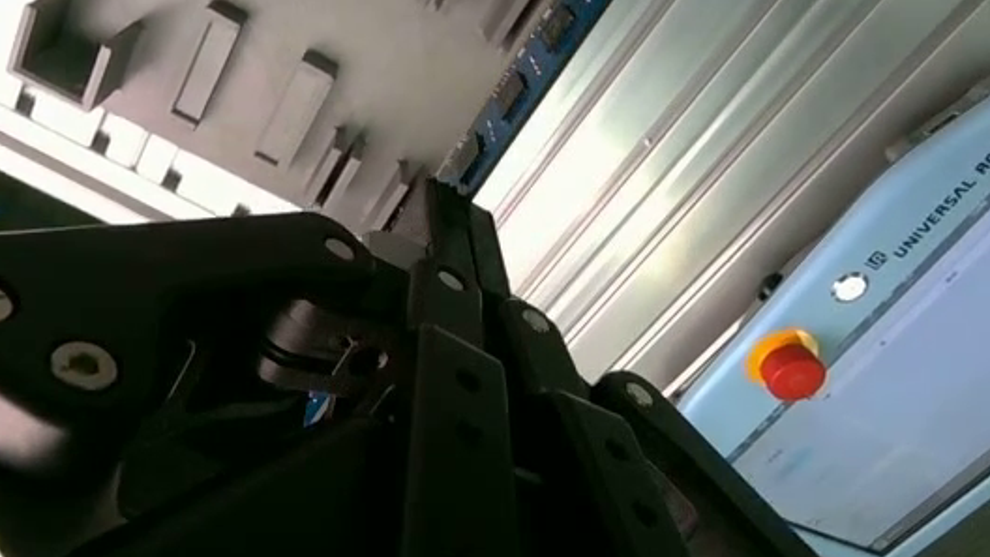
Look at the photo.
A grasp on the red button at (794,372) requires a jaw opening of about 3 centimetres.
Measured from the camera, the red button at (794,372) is 37 centimetres away.
